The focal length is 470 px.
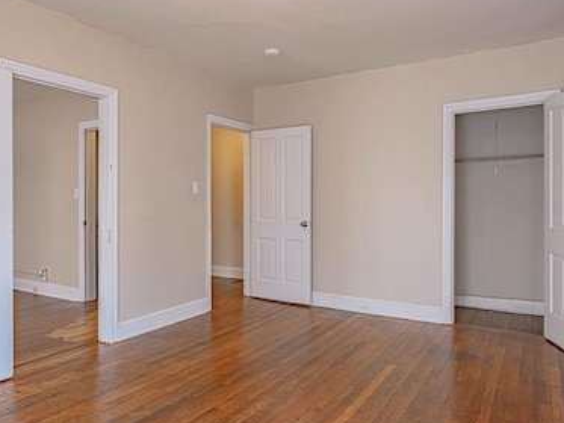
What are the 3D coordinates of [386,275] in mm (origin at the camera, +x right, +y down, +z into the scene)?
(1090, 678, 5100)

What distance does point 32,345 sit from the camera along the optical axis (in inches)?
152

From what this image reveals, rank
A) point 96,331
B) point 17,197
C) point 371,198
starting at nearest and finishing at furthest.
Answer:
point 96,331 → point 371,198 → point 17,197

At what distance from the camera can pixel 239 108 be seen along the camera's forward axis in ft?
18.5

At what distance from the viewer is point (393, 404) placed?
2911 millimetres

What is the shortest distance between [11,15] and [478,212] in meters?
4.97

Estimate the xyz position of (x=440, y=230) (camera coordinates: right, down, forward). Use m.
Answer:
(1.55, 0.19, 4.79)

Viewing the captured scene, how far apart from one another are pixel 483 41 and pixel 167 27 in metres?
2.71

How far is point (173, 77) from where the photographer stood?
15.2ft

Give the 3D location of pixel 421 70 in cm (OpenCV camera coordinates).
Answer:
(139, -142, 486)

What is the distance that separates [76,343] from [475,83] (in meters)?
4.34

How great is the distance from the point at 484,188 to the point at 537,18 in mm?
2217

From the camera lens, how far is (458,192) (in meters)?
5.71

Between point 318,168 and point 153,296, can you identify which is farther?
point 318,168

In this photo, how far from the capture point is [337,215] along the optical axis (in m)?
5.39

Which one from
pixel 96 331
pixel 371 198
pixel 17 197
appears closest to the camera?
pixel 96 331

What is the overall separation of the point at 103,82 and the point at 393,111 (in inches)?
114

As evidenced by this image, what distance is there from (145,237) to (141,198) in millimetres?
370

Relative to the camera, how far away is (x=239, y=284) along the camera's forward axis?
6.98 meters

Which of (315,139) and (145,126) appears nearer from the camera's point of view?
(145,126)

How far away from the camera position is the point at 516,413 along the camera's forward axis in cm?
282

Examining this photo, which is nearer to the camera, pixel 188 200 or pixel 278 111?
pixel 188 200

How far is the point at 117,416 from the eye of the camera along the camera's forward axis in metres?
2.64
